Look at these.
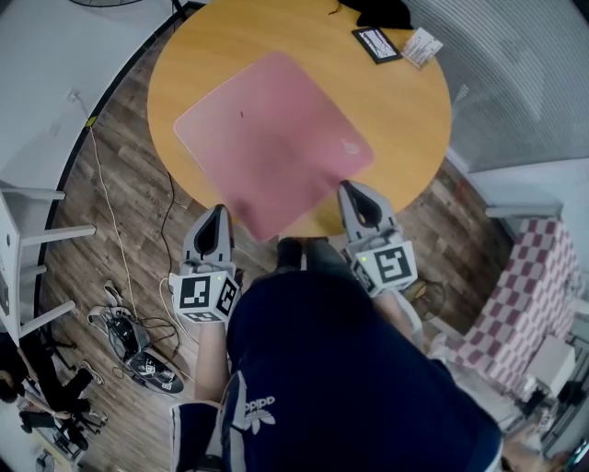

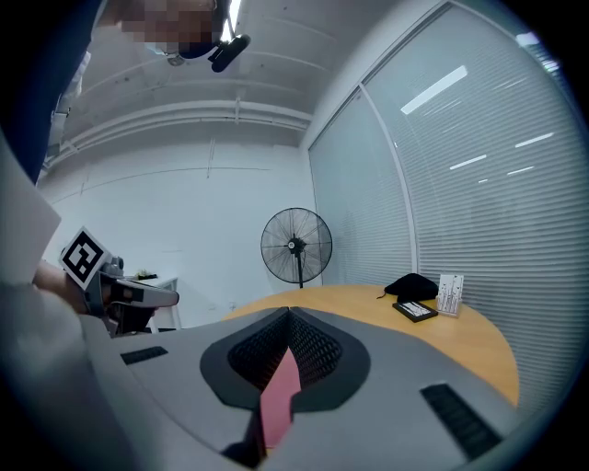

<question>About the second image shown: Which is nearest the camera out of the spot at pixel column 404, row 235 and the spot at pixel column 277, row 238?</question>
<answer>The spot at pixel column 404, row 235 is the nearer one.</answer>
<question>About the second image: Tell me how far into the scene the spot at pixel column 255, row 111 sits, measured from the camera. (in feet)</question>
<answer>About 4.4 feet.</answer>
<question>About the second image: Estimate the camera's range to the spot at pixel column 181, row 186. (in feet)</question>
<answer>It's about 4.5 feet away.</answer>
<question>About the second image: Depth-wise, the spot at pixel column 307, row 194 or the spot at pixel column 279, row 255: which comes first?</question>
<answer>The spot at pixel column 279, row 255 is nearer the lens.</answer>
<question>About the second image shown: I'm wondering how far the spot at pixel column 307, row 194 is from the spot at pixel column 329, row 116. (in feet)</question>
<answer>Close to 3.1 feet.</answer>
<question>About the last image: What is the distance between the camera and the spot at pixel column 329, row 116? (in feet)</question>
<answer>The depth is 3.9 feet.</answer>
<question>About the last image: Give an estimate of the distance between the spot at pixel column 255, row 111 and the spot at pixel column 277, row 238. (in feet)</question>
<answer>Around 5.3 feet, point to point.</answer>
